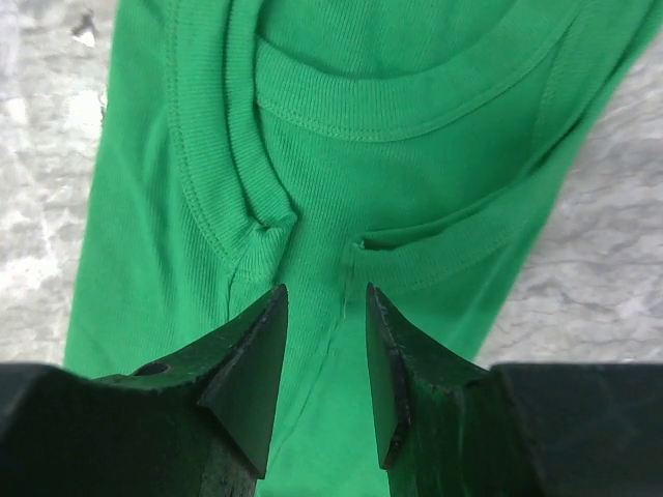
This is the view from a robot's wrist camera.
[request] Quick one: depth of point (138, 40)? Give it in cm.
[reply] Close to 16.6 cm.
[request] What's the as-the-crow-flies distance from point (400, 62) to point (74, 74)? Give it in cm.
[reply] Just about 14.1 cm.
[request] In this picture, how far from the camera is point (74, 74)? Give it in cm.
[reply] Estimated at 17.6 cm.
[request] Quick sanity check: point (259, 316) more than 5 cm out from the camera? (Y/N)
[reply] Y
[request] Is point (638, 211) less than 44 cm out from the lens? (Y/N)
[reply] Y
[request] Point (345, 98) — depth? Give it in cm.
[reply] About 16.6 cm from the camera.
